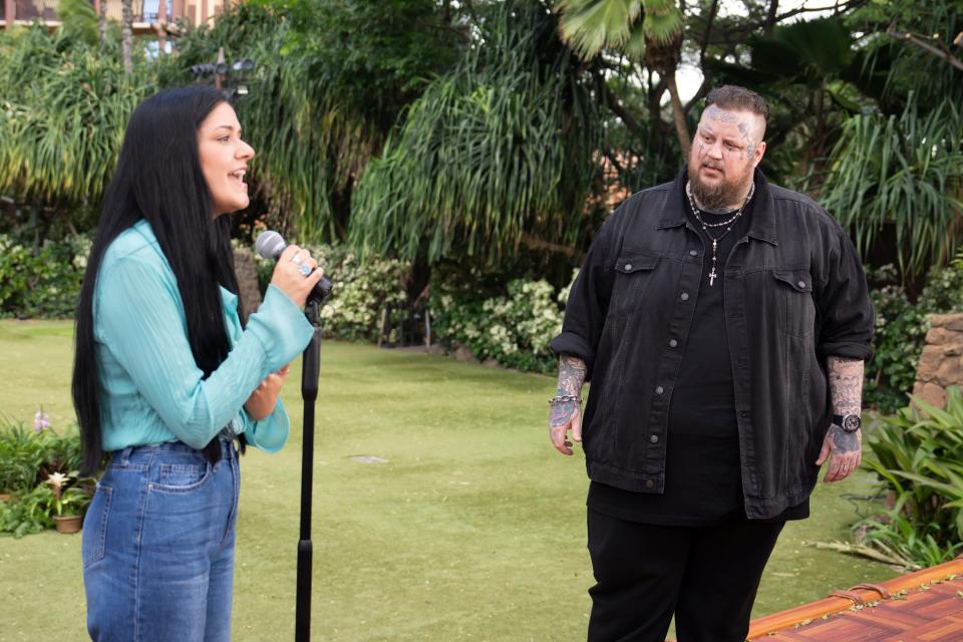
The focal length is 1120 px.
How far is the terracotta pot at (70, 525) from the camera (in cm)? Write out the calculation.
Opposite edges: (54, 522), (83, 519)
Real size: about 14.5 cm
Size in pixels = sqrt((83 - 54)^2 + (522 - 519)^2) = 29 px
Depth = focal length * real size / size in pixels = 1120 * 14.5 / 29 = 560.0 cm
